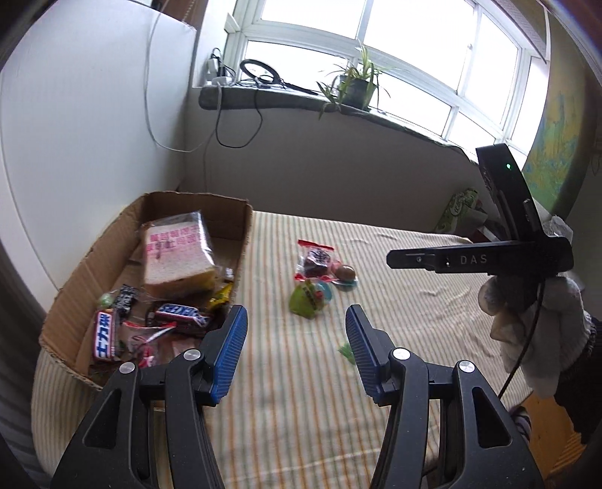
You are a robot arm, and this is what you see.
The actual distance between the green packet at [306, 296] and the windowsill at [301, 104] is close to 59.9 cm.
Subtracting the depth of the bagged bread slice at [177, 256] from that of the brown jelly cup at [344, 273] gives 7.7 cm.
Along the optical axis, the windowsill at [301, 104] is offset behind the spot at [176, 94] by 14.0 cm.
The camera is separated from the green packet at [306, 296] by 25.9 cm.
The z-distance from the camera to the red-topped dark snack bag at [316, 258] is 29.5 cm.
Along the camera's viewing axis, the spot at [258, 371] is 19.3 cm out.
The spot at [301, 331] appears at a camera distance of 23.9 cm.
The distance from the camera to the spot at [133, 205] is 25.3 cm.
